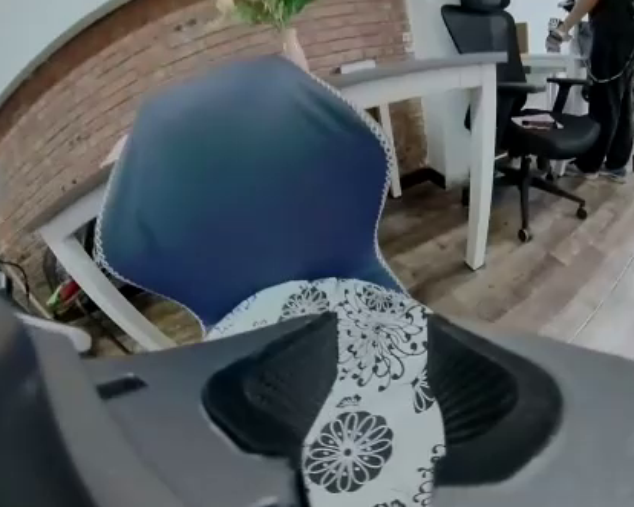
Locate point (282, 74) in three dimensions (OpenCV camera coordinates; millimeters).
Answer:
(-67, -262, 290)

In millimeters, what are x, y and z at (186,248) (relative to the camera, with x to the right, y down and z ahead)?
(-217, -1, 382)

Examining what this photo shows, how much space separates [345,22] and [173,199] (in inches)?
45.62

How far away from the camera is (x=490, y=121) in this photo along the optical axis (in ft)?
1.370

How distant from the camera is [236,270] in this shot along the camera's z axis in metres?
0.407

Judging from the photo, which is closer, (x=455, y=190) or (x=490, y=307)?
(x=490, y=307)

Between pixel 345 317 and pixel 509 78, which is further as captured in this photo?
pixel 509 78

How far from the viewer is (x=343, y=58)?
2.951 feet

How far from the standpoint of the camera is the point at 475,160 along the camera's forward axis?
0.514 m

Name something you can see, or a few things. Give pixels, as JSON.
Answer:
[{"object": "cushion", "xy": [349, 461]}]

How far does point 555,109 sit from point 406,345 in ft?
4.589

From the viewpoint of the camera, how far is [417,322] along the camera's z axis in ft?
0.949

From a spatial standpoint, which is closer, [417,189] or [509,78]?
[509,78]

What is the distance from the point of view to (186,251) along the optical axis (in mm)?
385

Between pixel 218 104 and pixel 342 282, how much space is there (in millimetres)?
338

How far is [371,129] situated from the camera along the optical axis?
28.0 centimetres

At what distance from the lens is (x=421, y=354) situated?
0.872 feet

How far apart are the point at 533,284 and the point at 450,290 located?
325mm
